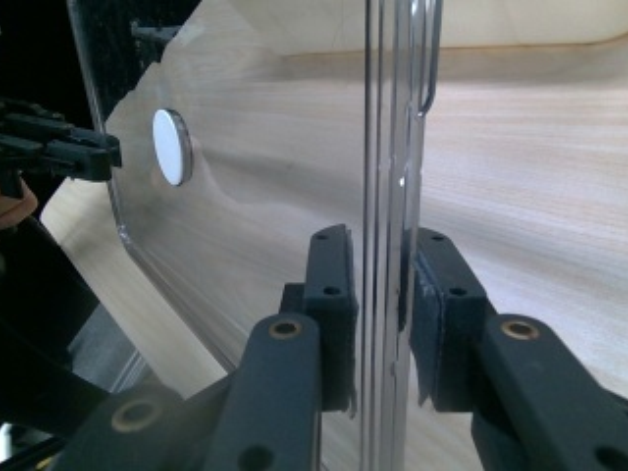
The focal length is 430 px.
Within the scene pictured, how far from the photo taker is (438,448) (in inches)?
5.74

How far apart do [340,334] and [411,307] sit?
1.8 cm

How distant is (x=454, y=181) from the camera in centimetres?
19.6

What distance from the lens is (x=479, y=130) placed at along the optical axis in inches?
7.91

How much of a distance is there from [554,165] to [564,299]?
5.8cm

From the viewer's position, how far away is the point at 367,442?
9.4cm

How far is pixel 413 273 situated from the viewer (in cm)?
8.6

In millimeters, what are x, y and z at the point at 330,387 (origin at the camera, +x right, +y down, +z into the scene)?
(3, 29, 81)

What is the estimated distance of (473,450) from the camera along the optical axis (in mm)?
138

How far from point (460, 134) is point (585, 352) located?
0.116 m

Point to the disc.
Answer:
(169, 148)

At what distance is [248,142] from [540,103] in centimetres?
13.3

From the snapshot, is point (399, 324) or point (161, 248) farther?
point (161, 248)

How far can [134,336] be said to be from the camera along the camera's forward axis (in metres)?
0.290

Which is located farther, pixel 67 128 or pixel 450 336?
pixel 67 128

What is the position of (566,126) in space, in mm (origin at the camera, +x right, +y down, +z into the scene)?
(107, -46, 174)

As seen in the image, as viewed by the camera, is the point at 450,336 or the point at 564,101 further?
the point at 564,101

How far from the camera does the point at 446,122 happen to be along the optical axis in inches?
8.51
